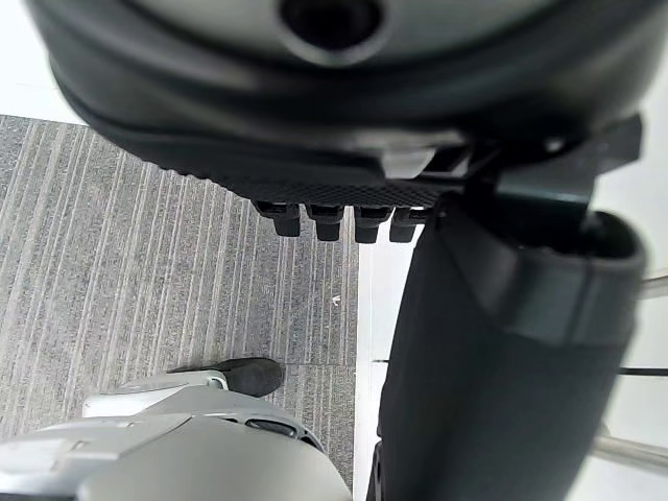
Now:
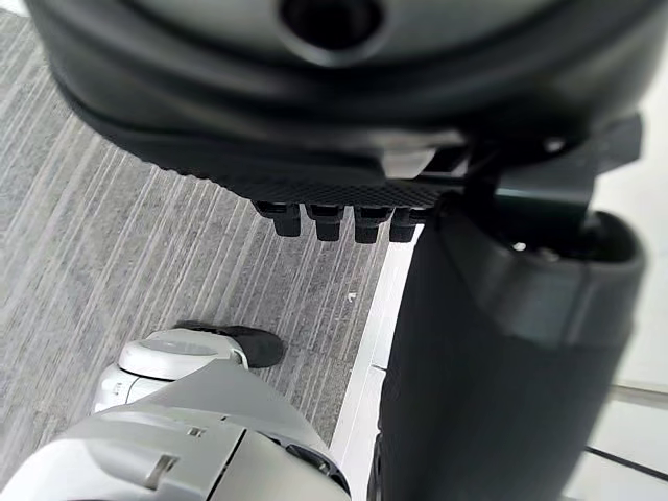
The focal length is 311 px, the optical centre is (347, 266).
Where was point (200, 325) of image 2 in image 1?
[189, 369]
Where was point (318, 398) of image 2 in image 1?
[329, 409]
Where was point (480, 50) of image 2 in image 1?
on the gripper
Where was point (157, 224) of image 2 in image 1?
[120, 280]
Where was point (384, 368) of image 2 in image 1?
[383, 360]
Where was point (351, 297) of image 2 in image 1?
[336, 301]
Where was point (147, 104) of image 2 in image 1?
on the gripper
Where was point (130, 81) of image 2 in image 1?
on the gripper
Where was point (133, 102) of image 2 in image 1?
on the gripper
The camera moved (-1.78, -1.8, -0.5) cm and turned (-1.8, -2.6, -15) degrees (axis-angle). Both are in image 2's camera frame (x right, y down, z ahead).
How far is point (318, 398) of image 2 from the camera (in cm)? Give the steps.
Match in image 1: (329, 409)
Lens distortion: small
Without the rotation = (329, 409) rotated by (1.8, 2.6, 15) degrees = (309, 389)
Shift in x = 309 - 318 = -9 px, too small to triangulate
Depth by eye ≈ 60.4 cm
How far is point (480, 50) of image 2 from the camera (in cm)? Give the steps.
Match in image 1: it moves with the camera, so can't triangulate
Depth by eye ≈ 3.8 cm
